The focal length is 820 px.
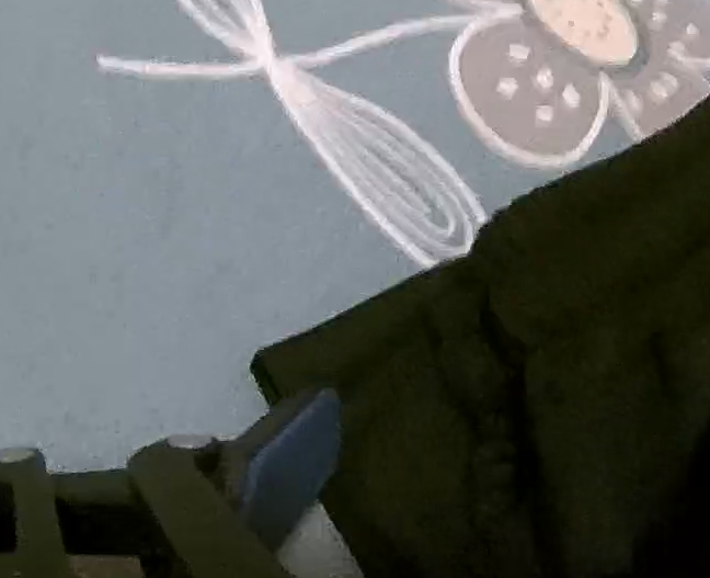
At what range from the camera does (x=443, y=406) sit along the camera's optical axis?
0.511 feet

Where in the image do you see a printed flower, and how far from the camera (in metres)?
(545, 15), 0.243 metres

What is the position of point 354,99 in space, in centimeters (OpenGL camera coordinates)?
(-0.1, 4.6, -19.4)

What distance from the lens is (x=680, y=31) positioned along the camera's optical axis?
27.8cm

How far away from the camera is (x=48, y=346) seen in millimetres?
141

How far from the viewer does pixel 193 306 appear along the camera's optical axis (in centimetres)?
15.7

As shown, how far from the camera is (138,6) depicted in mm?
176

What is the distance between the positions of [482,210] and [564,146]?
0.140ft

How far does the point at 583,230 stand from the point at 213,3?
0.340 feet

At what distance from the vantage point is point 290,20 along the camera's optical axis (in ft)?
0.639

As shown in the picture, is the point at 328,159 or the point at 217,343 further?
the point at 328,159

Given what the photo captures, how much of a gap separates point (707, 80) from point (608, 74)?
0.055 meters

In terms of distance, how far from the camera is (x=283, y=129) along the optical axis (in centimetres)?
18.2

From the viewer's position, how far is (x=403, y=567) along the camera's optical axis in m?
0.140

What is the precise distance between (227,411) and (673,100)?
19.0 cm

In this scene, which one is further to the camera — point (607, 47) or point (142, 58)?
point (607, 47)

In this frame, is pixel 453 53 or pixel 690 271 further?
pixel 453 53

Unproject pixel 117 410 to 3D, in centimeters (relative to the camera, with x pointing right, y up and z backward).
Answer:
(-4.4, -2.2, -14.3)
